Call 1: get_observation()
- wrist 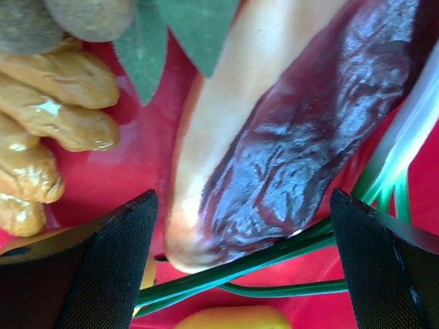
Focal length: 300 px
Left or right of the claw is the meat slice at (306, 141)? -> Right
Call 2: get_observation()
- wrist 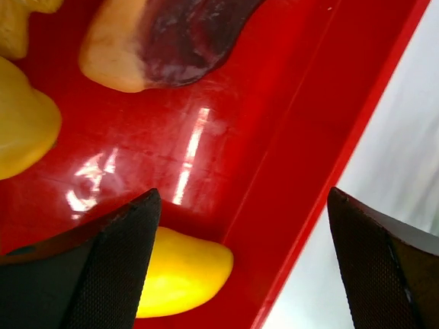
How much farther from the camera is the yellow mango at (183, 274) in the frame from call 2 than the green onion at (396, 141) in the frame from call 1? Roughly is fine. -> 91 mm
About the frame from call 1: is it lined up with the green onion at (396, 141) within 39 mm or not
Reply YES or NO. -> NO
